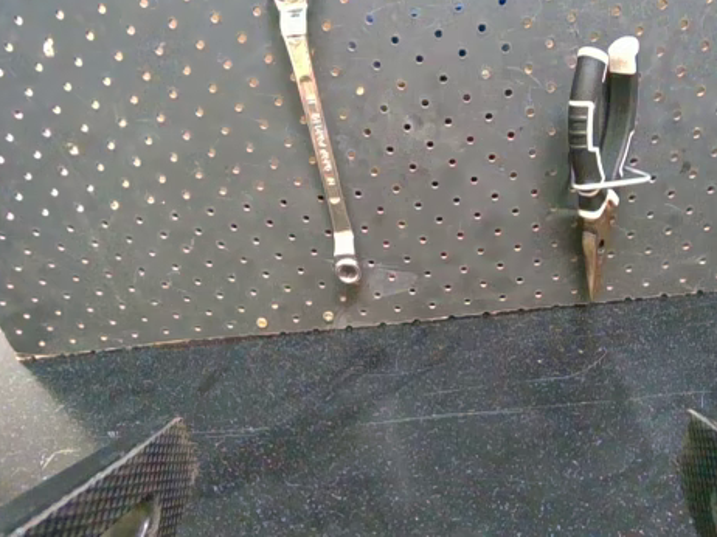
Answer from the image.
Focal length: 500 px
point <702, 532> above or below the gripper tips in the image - Below.
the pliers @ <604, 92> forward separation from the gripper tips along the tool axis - 23.8 cm.
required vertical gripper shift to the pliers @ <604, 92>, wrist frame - Up: 3.1 cm.
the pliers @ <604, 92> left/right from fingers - Right: 9.0 cm.
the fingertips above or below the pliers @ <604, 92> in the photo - Below.
